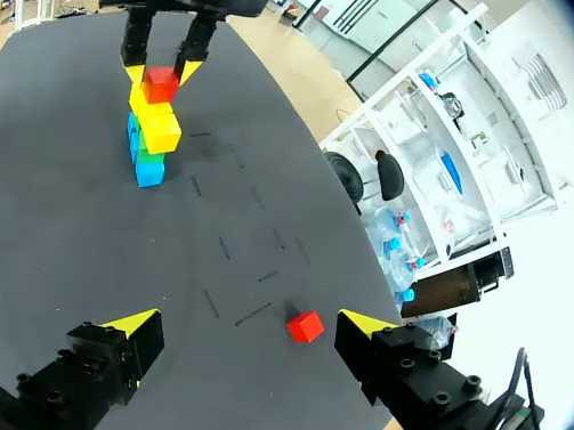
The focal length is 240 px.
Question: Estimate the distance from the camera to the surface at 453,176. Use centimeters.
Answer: 116.1cm

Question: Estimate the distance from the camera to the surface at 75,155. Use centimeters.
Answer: 21.4cm

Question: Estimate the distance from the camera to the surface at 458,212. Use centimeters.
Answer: 141.4cm

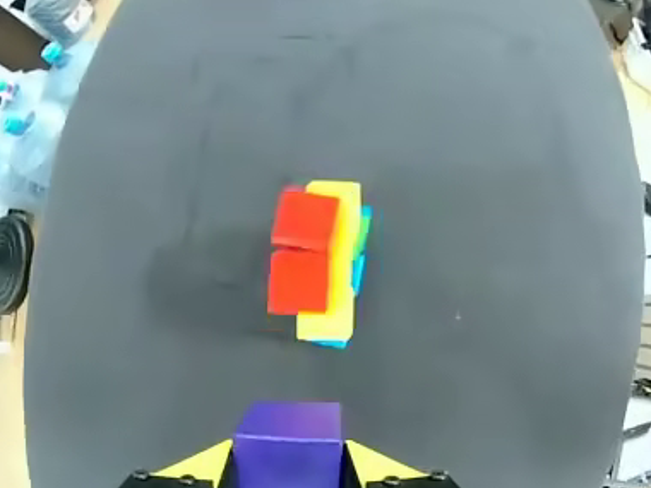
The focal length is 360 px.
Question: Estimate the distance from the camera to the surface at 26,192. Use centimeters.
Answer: 92.6cm

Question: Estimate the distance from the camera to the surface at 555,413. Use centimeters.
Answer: 25.5cm

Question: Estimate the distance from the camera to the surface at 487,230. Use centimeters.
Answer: 29.2cm

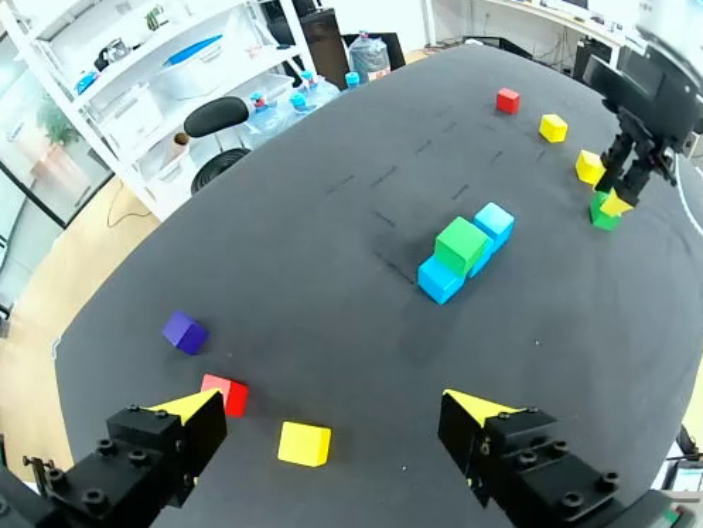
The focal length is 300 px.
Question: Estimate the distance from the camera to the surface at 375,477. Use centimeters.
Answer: 18.4cm

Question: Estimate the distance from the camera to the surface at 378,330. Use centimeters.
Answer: 24.9cm

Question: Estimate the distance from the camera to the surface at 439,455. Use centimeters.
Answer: 18.6cm

